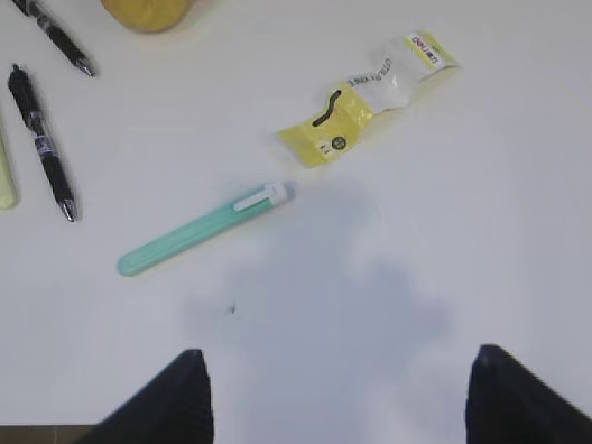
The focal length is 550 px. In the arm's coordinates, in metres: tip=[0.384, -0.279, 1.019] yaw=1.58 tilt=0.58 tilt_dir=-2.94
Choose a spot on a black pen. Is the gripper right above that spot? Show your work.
Black pen: at (20, 86)
Spot straight below the gripper: (375, 339)
Gap right in the picture ≈ -0.268 m
Gap up in the picture ≈ 0.193 m
Picture right, in the arm's axes = (cos(yaw), sin(yaw)) = (cos(1.58), sin(1.58)) = (-0.009, 1.000)
Picture up, in the arm's axes = (-sin(yaw), cos(yaw)) = (-1.000, -0.009)
Move = gap right × picture right + gap up × picture up = -0.268 × (-0.009, 1.000) + 0.193 × (-1.000, -0.009) = (-0.191, -0.270) m
Target = tip + move = (0.384, -0.279) + (-0.191, -0.270) = (0.193, -0.549) m
Length of the move = √((-0.191)² + (-0.270)²) = 0.331 m
Lined up (within 0.02 m)? 0.331 ≥ 0.02, so no
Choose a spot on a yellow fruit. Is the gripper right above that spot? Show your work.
Yellow fruit: at (165, 17)
Spot straight below the gripper: (375, 339)
Gap right in the picture ≈ -0.153 m
Gap up in the picture ≈ 0.239 m
Picture right, in the arm's axes = (cos(yaw), sin(yaw)) = (cos(1.58), sin(1.58)) = (-0.009, 1.000)
Picture up, in the arm's axes = (-sin(yaw), cos(yaw)) = (-1.000, -0.009)
Move = gap right × picture right + gap up × picture up = -0.153 × (-0.009, 1.000) + 0.239 × (-1.000, -0.009) = (-0.238, -0.155) m
Target = tip + move = (0.384, -0.279) + (-0.238, -0.155) = (0.146, -0.434) m
Length of the move = √((-0.238)² + (-0.155)²) = 0.284 m
Lined up (within 0.02 m)? 0.284 ≥ 0.02, so no
